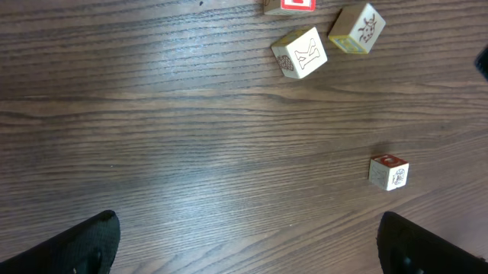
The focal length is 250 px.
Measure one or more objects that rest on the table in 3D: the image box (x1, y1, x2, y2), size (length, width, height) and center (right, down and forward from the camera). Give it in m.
1. white wooden block: [271, 27, 327, 78]; [0.033, 0.033, 0.030]; [0.043, -0.072, 0.210] m
2. white wooden block: [329, 3, 386, 54]; [0.035, 0.030, 0.030]; [0.098, -0.097, 0.223] m

